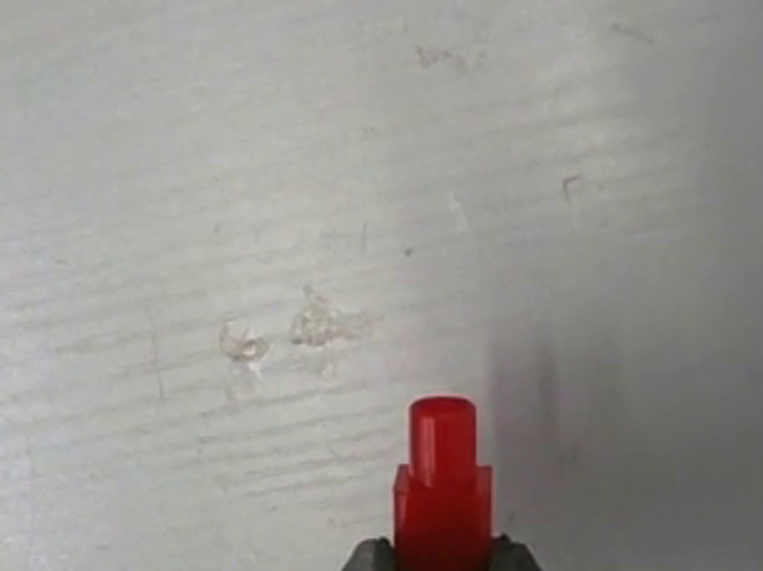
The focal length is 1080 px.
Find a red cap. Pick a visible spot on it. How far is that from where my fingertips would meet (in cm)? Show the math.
Where the fingertips would meet: at (449, 562), depth: about 14.9 cm
Red cap: at (442, 512), depth: about 14.0 cm
Ahead = object depth - fingertip depth = 14.0 - 14.9 = -0.9 cm
Right of the fingertips: about -0.1 cm
Down from the fingertips: about -0.7 cm
Total distance = sqrt(ahead^2 + right^2 + down^2) = sqrt((-0.9)^2 + (-0.1)^2 + (-0.7)^2) = 1.1 cm
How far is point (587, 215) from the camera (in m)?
0.148
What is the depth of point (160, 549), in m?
0.178
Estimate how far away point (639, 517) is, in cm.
15.8
